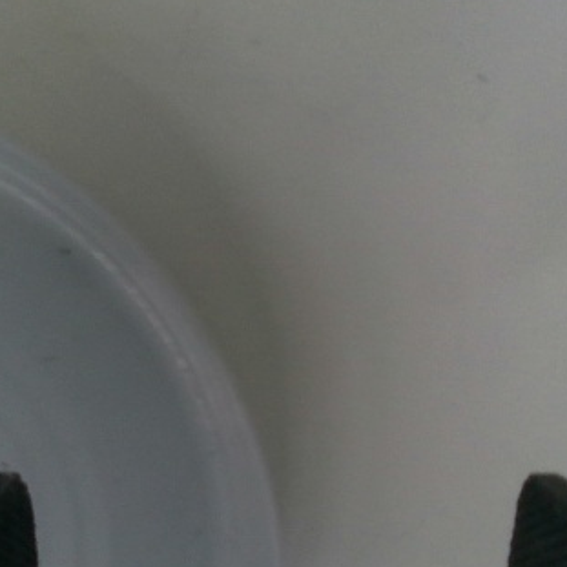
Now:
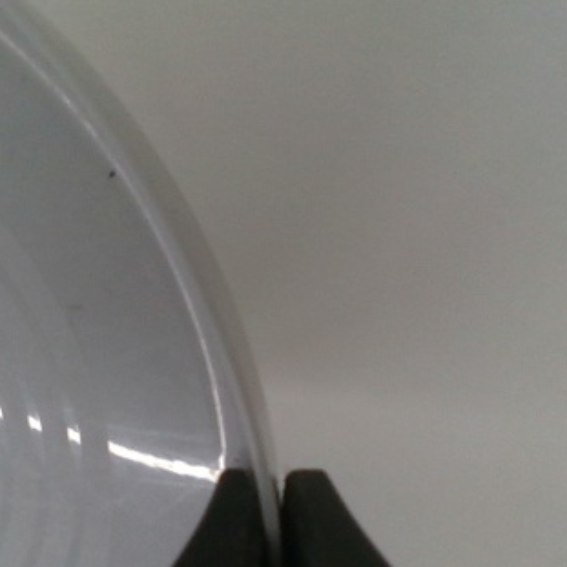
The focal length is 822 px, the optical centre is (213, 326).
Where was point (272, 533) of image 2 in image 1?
on the gripper
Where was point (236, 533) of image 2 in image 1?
on the gripper
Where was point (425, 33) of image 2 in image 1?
out of view
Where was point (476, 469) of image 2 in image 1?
out of view
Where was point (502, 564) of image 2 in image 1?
out of view
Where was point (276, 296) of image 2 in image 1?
out of view
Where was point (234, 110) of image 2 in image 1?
out of view
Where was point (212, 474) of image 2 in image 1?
moved
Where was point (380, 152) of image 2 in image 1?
out of view
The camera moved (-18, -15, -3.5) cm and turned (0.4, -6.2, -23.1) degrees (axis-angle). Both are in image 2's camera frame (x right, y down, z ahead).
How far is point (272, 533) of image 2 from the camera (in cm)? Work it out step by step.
Same point in image 1: it moves with the camera, so can't triangulate
Estimated depth ≈ 11.4 cm
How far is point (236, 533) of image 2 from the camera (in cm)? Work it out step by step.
Same point in image 1: it moves with the camera, so can't triangulate
Estimated depth ≈ 9.7 cm
